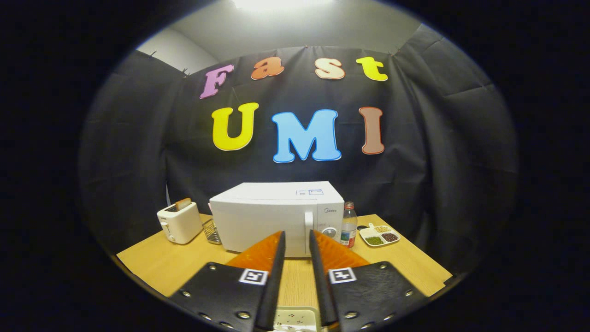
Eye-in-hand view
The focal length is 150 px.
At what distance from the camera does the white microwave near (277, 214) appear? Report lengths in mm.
That's 380 millimetres.
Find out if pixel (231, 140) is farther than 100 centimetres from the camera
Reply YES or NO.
NO
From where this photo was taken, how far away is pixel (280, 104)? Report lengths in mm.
The camera is 758 millimetres from pixel (280, 104).
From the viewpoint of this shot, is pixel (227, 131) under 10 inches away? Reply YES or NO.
NO
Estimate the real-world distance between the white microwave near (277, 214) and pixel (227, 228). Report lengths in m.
Looks like 0.182 metres.
